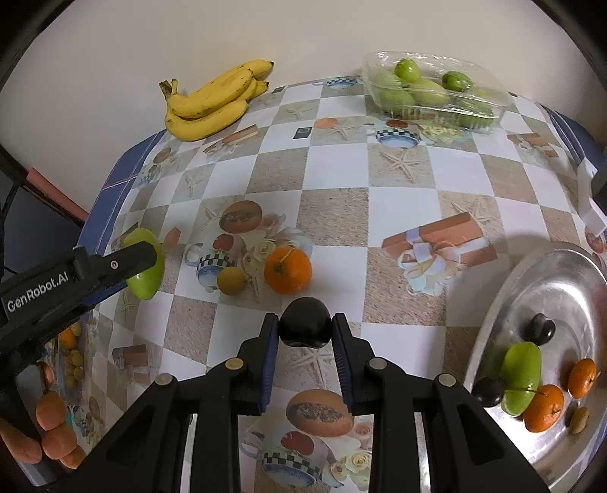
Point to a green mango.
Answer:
[522, 376]

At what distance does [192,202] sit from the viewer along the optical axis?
0.894 ft

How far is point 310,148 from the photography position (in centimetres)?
24.5

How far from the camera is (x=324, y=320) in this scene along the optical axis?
0.371ft

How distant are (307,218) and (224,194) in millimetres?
114

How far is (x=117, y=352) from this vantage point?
0.229 m

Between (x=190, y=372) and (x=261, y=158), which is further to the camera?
(x=261, y=158)

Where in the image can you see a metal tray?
(562, 273)

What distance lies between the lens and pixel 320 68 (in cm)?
29.4

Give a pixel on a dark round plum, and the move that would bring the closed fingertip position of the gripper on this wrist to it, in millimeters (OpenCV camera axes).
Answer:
(305,322), offset (1, -6, -19)

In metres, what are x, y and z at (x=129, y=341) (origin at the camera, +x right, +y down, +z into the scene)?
(-0.225, 0.105, 0.229)

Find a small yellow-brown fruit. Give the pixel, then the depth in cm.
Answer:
[231,280], 19.2 cm

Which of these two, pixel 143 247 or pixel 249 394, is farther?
pixel 143 247

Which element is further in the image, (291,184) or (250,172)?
(250,172)

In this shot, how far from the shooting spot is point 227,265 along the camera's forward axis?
0.221 metres

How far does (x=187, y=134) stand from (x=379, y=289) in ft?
1.260

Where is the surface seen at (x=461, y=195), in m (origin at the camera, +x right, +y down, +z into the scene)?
(0.149, -0.061, 0.174)

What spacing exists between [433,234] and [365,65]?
0.232 m

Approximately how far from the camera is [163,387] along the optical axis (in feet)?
0.200

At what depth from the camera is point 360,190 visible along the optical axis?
20.6 centimetres

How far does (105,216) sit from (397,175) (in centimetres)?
56.3
